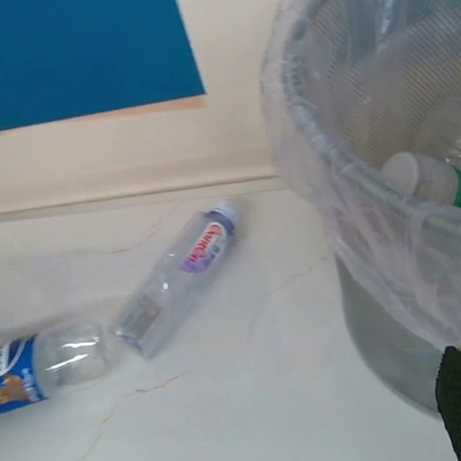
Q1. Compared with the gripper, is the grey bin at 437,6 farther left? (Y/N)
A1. N

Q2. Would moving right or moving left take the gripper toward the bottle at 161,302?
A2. left

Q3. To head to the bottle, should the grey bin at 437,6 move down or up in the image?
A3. down

